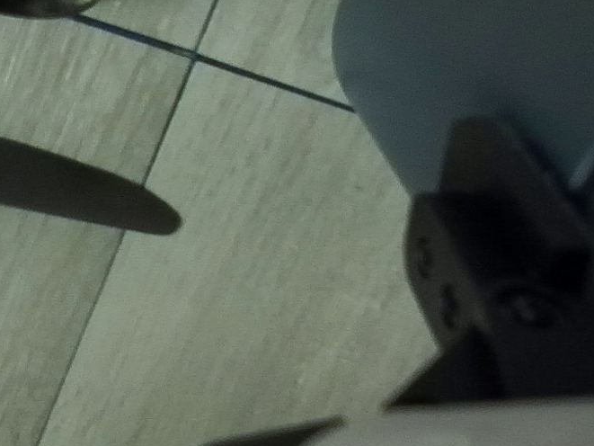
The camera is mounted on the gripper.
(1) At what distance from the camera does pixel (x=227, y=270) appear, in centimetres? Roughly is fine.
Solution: 33 cm
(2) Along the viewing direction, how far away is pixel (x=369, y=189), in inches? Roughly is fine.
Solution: 13 in
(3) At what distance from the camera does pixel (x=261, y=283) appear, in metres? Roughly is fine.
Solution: 0.34 m
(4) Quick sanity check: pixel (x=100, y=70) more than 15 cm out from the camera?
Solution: yes
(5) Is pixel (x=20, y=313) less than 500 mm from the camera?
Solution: yes
